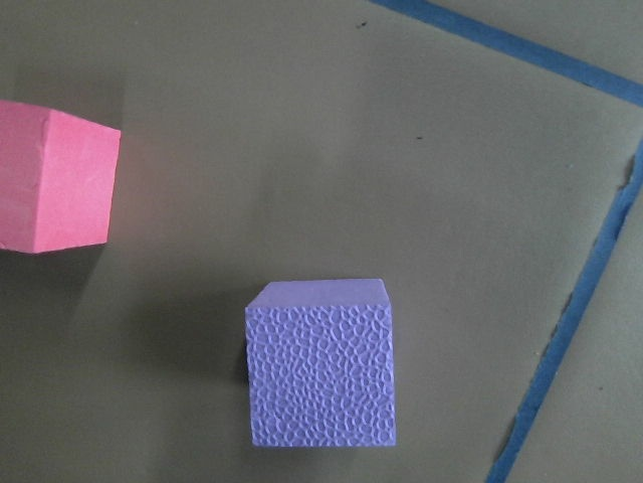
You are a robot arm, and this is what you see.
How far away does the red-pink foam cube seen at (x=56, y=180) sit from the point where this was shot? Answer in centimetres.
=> Looks like 20.5 centimetres.
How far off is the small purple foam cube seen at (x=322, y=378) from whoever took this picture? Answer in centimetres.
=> Its depth is about 19.7 centimetres.
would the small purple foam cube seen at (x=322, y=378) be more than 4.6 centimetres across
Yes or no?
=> yes
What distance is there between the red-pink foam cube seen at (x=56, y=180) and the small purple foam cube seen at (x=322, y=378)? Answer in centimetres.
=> It's about 14.5 centimetres.
